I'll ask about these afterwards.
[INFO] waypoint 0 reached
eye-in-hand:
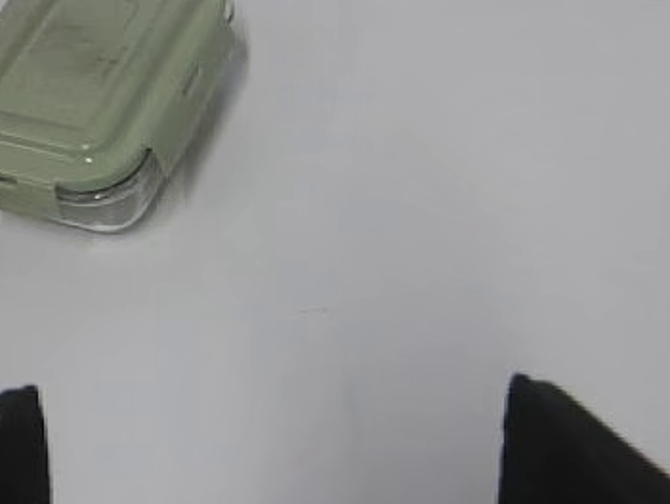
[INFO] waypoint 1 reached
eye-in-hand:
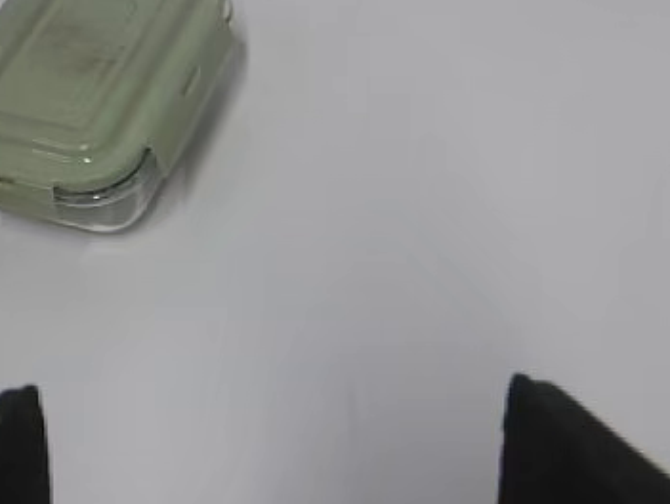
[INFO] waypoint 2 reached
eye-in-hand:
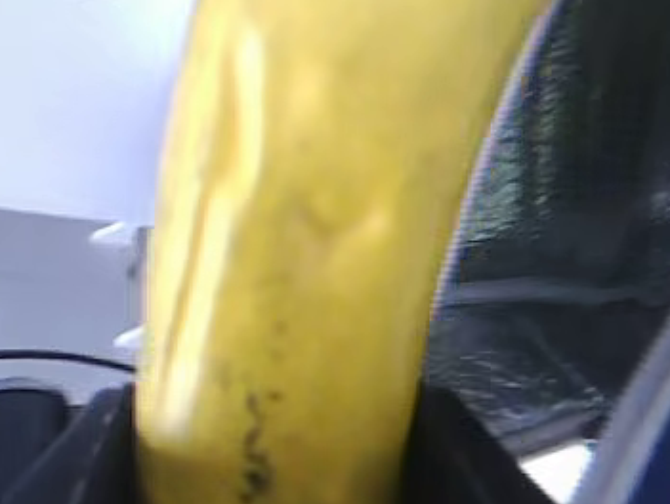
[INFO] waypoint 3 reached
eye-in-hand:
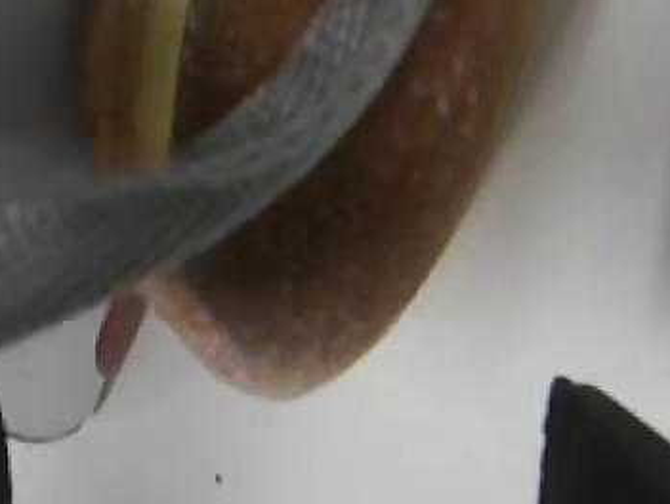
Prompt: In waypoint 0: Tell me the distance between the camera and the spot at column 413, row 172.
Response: About 43 centimeters from the camera.

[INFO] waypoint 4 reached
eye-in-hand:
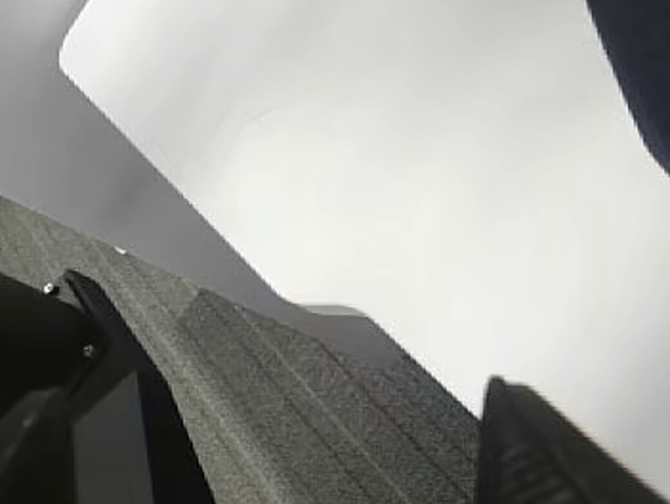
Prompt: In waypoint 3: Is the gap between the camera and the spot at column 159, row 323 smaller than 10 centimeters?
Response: No

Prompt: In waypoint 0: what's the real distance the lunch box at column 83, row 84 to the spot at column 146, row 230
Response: 7 centimeters

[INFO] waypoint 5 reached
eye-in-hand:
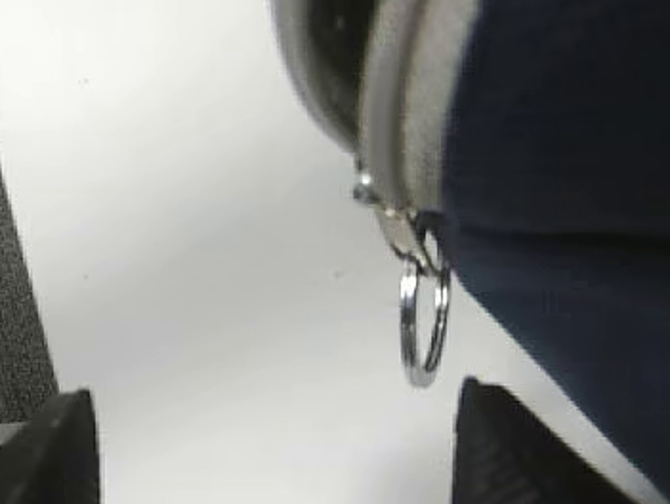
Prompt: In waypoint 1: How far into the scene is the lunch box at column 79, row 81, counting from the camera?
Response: The depth is 39 centimeters.

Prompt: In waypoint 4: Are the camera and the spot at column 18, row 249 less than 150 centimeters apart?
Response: No

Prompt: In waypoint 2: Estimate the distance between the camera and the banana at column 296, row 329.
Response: 9 centimeters or so.

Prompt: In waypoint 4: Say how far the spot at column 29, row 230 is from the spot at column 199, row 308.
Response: Close to 73 centimeters.

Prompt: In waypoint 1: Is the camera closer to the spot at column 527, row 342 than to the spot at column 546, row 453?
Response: No

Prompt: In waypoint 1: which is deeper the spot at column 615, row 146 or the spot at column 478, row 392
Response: the spot at column 615, row 146

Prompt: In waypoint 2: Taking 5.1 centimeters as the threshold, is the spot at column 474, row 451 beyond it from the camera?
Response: Yes

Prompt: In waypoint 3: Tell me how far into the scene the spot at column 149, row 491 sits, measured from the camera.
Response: That's 24 centimeters.

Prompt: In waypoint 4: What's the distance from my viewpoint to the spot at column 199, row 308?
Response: It's 173 centimeters away.

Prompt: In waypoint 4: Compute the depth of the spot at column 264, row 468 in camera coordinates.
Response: About 147 centimeters from the camera.

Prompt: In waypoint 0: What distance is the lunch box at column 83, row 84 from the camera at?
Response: 39 centimeters or so.

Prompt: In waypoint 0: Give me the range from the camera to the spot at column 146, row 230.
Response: Maybe 42 centimeters.

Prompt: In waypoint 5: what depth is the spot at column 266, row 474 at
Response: It's about 21 centimeters away.

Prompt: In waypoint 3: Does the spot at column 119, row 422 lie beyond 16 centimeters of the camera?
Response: Yes

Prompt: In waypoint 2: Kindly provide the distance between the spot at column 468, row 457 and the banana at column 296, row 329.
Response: roughly 2 centimeters

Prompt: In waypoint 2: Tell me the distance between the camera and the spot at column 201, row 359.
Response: About 9 centimeters from the camera.

